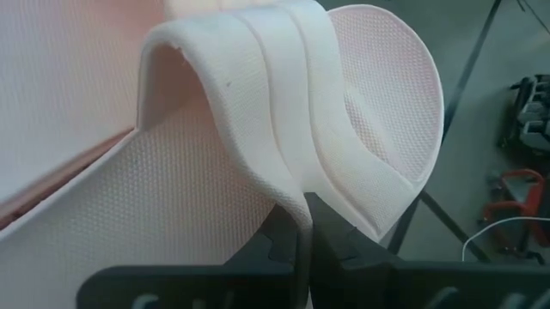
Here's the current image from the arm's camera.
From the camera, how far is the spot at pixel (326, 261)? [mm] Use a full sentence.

Looking through the camera, the spot at pixel (326, 261) is about 70 mm away.

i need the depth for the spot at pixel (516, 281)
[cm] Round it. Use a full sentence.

The estimated depth of the spot at pixel (516, 281) from the camera is 4 cm.

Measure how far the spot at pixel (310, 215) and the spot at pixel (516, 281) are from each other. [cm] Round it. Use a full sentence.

The segment joining the spot at pixel (310, 215) and the spot at pixel (516, 281) has a length of 5 cm.

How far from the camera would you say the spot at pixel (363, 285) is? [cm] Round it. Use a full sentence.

In this image, the depth of the spot at pixel (363, 285) is roughly 5 cm.

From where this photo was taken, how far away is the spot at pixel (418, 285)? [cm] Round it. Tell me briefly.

The spot at pixel (418, 285) sits 4 cm from the camera.

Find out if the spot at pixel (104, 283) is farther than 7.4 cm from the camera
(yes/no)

No.

